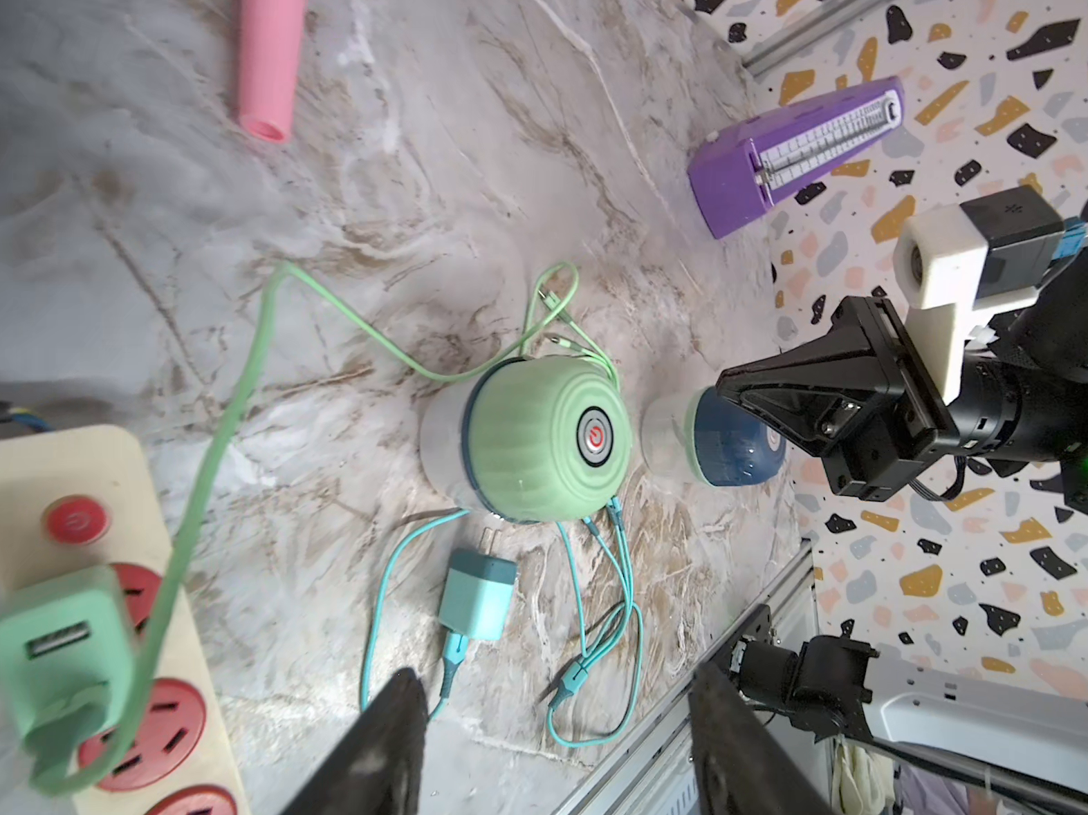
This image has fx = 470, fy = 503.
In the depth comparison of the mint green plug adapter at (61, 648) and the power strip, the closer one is the mint green plug adapter.
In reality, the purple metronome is 8.2 cm wide.
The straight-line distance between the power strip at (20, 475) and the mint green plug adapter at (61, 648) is 6.7 cm.
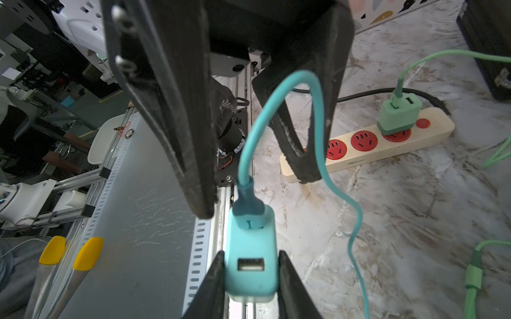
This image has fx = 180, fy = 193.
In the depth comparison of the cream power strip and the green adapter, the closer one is the green adapter.
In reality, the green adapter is 5.1 cm wide.
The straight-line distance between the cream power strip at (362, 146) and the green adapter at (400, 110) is 6.5 cm.
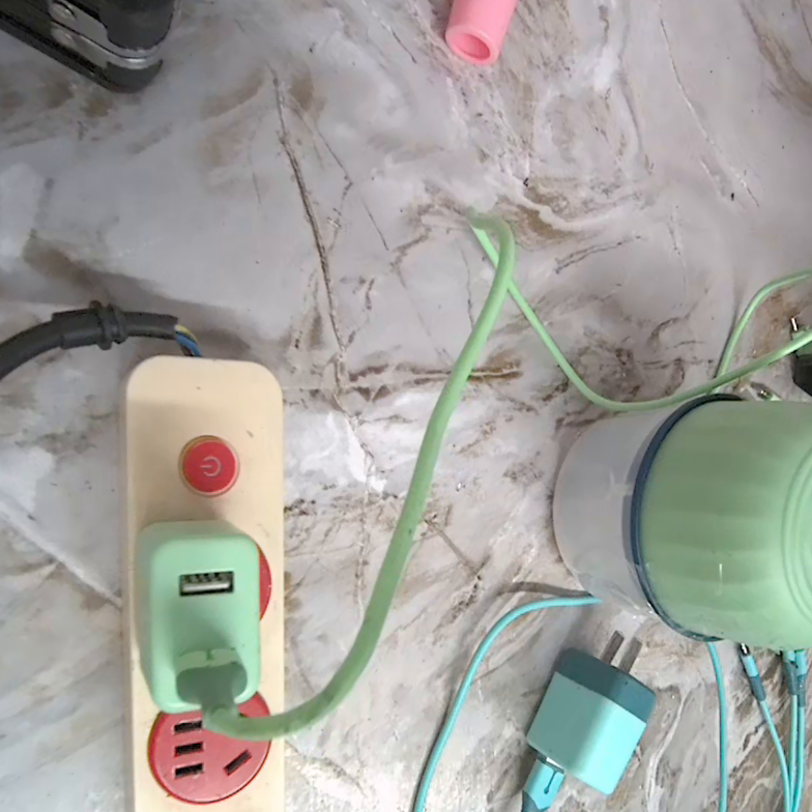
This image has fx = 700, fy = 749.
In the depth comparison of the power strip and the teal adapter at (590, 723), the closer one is the power strip.
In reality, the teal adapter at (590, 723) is 4.3 cm wide.
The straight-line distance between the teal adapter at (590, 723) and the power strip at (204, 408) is 18.8 cm.
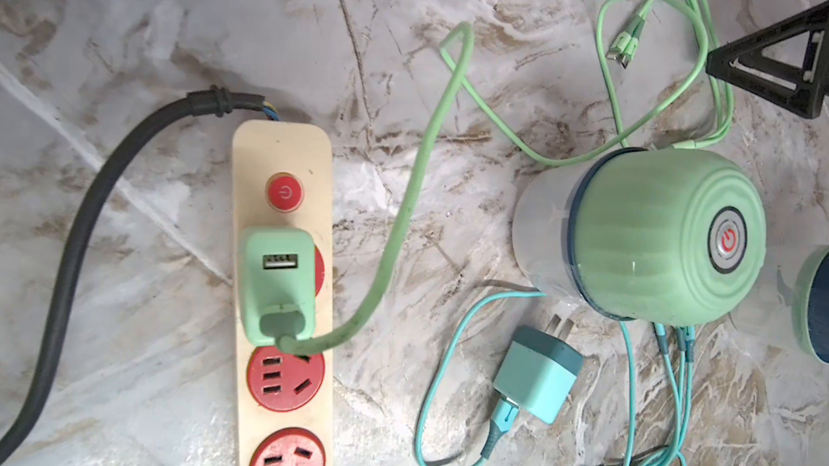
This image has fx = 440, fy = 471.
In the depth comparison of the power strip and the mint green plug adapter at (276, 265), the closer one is the mint green plug adapter.
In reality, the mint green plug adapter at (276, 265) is 2.7 cm wide.
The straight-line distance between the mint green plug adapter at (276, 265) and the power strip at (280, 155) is 6.3 cm.
